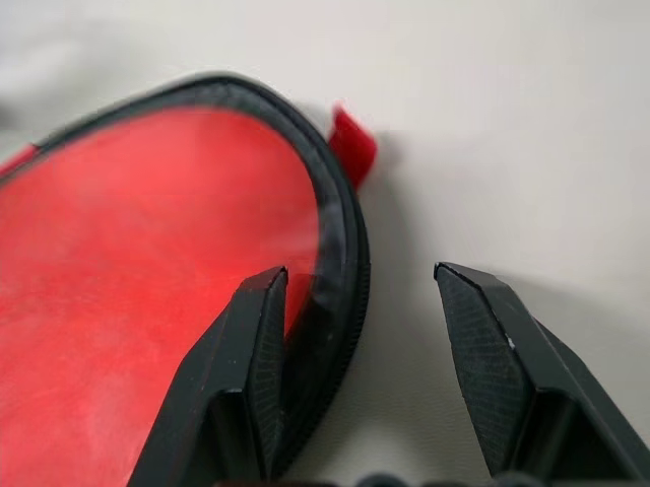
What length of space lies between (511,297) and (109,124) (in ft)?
0.601

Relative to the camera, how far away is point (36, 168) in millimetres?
184

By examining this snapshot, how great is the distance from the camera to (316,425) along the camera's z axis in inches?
3.83

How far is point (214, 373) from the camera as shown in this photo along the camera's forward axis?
2.53 inches

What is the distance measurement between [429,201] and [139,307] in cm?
9.9

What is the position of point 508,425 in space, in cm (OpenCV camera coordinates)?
(3.2, 3.1, 6.7)

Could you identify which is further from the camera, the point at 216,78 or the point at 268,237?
the point at 216,78

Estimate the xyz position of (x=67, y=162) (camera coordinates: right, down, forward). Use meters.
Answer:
(-0.113, -0.036, 0.176)

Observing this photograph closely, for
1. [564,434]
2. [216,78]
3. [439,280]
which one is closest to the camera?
[564,434]

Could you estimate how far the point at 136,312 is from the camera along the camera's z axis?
12.4 cm

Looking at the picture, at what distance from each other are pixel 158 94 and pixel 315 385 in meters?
0.153

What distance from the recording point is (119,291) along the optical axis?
0.427ft

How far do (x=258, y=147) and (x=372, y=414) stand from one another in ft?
0.302

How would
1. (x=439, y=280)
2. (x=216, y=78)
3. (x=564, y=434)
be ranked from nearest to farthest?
(x=564, y=434)
(x=439, y=280)
(x=216, y=78)

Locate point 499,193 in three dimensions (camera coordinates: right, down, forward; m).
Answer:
(0.056, -0.016, 0.124)

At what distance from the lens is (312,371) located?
0.096 metres

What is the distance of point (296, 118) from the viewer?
0.456 ft

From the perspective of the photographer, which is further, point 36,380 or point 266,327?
point 36,380

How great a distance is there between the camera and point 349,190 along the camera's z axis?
11.7cm

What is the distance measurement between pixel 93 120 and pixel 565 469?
0.223m

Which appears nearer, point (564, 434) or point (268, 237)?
point (564, 434)

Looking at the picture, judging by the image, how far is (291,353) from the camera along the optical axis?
0.100 metres
